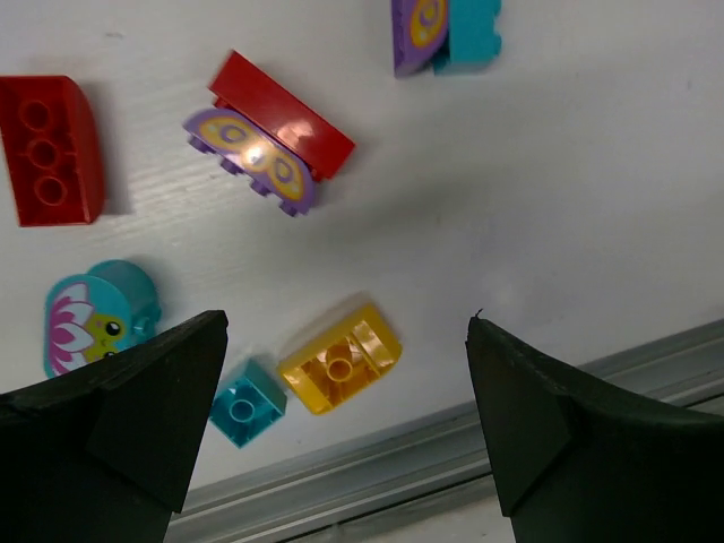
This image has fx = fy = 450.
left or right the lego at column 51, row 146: left
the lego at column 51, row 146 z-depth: 193 millimeters
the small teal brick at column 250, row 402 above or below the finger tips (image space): below
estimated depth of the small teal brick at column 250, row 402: 227 millimeters
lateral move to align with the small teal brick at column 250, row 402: 51 millimeters left
